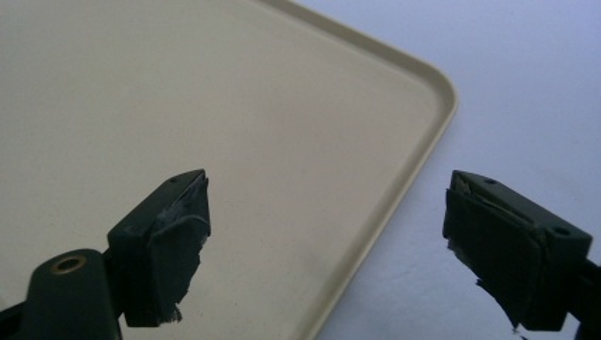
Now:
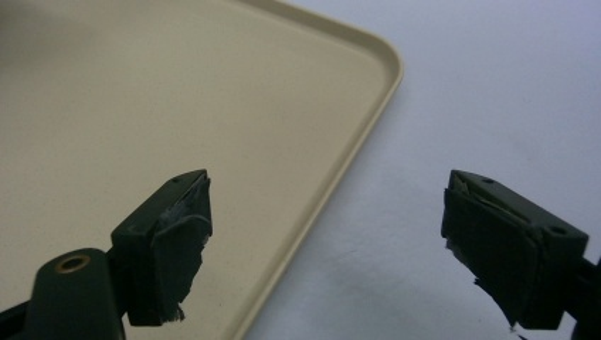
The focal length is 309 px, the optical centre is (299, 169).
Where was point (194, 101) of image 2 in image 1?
[256, 113]
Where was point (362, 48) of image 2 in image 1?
[416, 76]
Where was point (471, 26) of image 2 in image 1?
[520, 63]
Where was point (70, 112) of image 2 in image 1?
[138, 113]
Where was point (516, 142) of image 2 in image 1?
[563, 181]
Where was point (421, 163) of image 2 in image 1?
hidden
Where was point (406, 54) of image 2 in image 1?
[457, 85]
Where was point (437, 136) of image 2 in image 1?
[486, 169]
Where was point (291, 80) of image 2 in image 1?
[348, 101]
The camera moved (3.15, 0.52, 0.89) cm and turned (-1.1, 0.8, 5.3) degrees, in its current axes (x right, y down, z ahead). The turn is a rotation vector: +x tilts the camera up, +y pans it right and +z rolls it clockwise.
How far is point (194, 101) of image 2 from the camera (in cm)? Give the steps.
Match in image 1: (256, 113)
Lens distortion: small
Corrected for the turn = (256, 113) rotated by (1.1, -0.8, -5.3) degrees = (246, 111)
Parallax in x = 246 - 194 = 52 px
Pixels from centre = 246 - 299 = -53 px
Depth = (focal length * move right - pixels from centre * move ahead) / parallax = (309 * 3.15 - (-53) * 0.89) / 52 = (973.35 - (-47.17)) / 52 = 1020.52 / 52 = 19.6 cm
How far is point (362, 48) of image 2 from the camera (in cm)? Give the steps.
Match in image 1: (416, 76)
Lens distortion: small
Corrected for the turn = (416, 76) rotated by (1.1, -0.8, -5.3) degrees = (402, 60)
Parallax in x = 402 - 362 = 40 px
Pixels from centre = 402 - 299 = 103 px
Depth = (focal length * move right - pixels from centre * move ahead) / parallax = (309 * 3.15 - 103 * 0.89) / 40 = (973.35 - 91.67) / 40 = 881.68 / 40 = 22.0 cm
